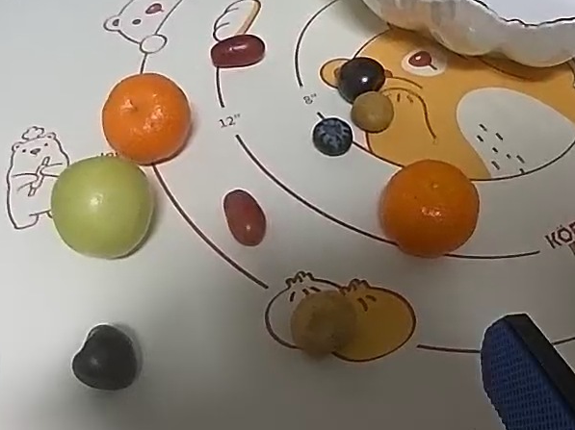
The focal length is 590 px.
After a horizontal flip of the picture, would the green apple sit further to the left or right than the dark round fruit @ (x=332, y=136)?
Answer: Right
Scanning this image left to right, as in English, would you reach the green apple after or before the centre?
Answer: Before
